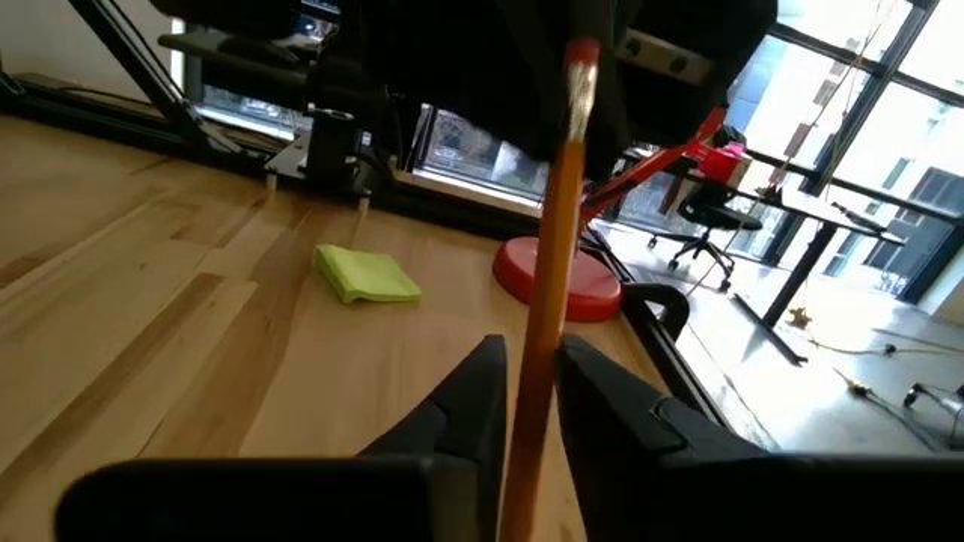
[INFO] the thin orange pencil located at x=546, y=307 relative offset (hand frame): right by 0.1cm, up by 1.3cm and back by 0.2cm
